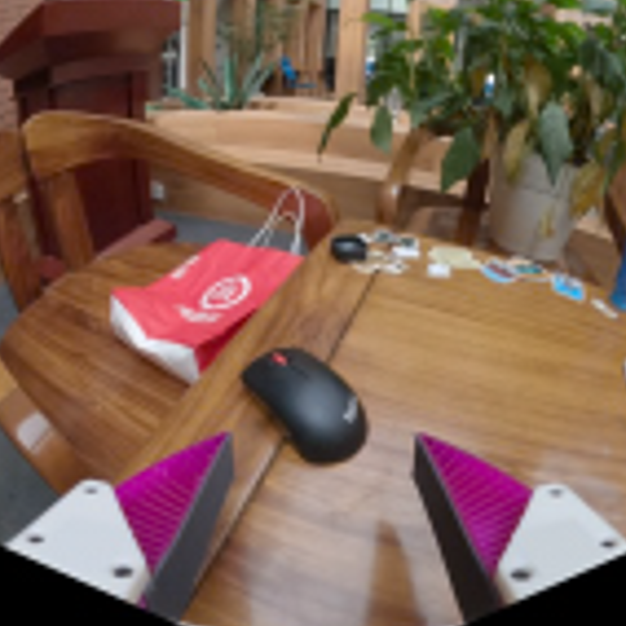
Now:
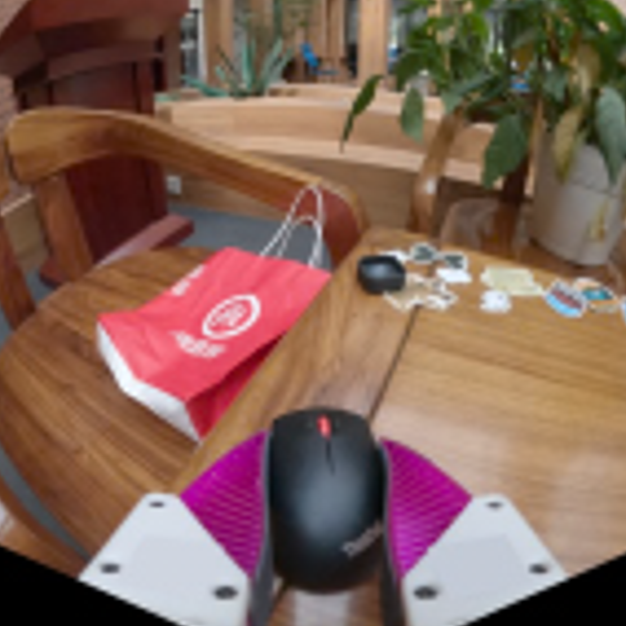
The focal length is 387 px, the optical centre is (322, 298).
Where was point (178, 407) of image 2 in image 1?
[187, 354]
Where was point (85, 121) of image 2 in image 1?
[95, 124]
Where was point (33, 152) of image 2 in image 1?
[47, 149]
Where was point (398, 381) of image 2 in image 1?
[361, 315]
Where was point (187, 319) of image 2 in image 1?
[187, 296]
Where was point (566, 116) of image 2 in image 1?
[516, 128]
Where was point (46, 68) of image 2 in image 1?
[50, 73]
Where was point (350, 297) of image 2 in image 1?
[325, 264]
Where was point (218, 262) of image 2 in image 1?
[212, 251]
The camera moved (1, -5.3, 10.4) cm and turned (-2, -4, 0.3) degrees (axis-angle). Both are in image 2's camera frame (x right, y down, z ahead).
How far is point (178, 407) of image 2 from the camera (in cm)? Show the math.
Match in image 1: (187, 354)
Lens distortion: too large to triangulate
Depth by eye ~ 34.0 cm
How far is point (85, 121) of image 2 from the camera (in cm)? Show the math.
Match in image 1: (95, 124)
Lens distortion: too large to triangulate
Depth by eye ~ 59.8 cm
